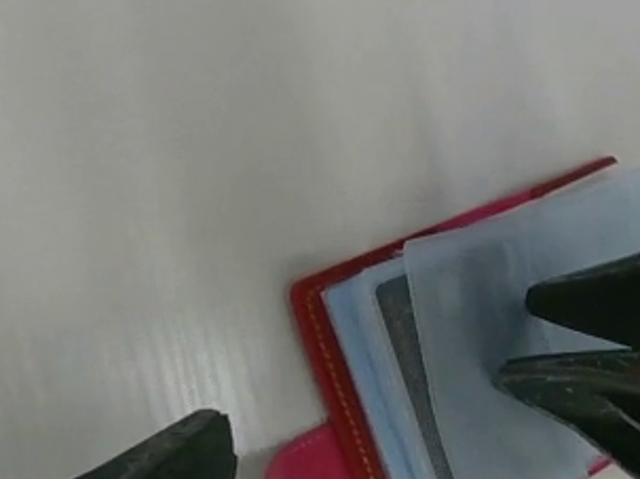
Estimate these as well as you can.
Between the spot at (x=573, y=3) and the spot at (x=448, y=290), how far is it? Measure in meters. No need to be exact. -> Roughly 0.14 m.
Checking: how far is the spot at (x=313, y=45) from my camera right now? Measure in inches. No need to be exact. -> Roughly 10 in.
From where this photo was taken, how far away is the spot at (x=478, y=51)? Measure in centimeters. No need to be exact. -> Roughly 29 cm.
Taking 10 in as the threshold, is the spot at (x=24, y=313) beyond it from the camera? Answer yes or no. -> No.
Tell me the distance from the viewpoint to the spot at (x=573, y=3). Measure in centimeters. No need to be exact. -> Roughly 32 cm.
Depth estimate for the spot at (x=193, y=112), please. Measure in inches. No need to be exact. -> Roughly 9 in.
